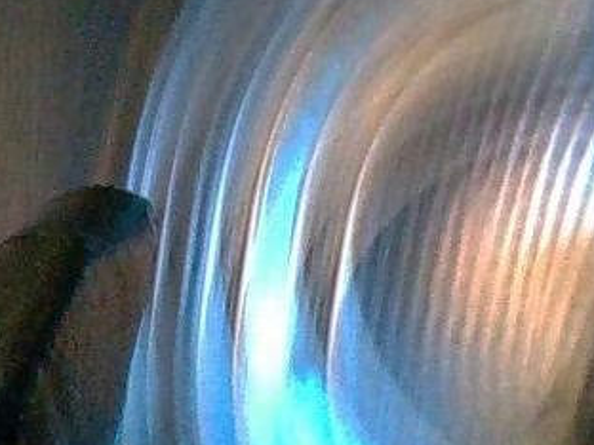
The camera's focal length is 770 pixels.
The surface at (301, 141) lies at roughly 46.7cm from the camera.
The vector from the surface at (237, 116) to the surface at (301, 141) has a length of 4.5cm.
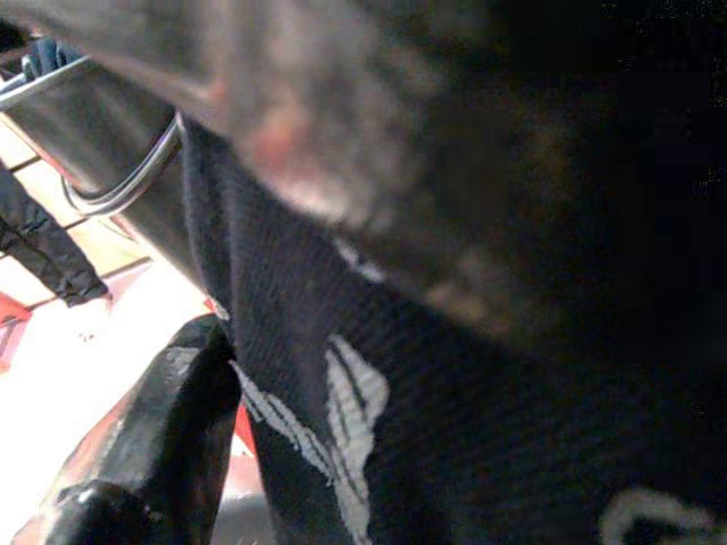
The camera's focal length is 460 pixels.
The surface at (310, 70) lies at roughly 6.4cm from the camera.
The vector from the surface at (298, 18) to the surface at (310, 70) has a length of 0.7cm.
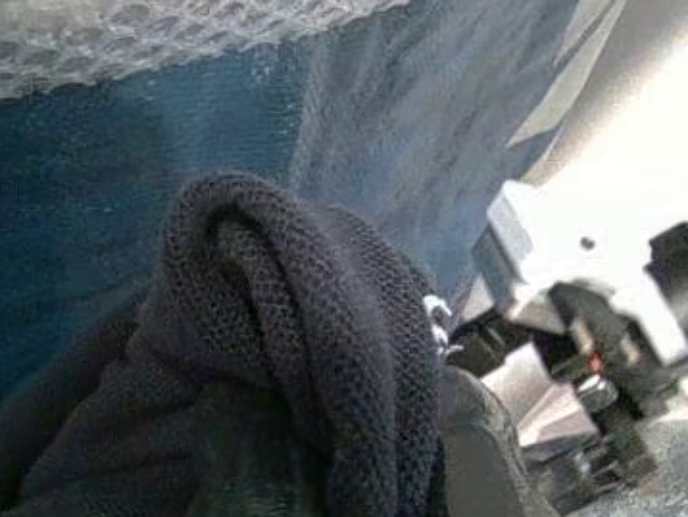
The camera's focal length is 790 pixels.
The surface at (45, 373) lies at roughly 13.7cm from the camera.
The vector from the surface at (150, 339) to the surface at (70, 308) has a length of 16.4cm.
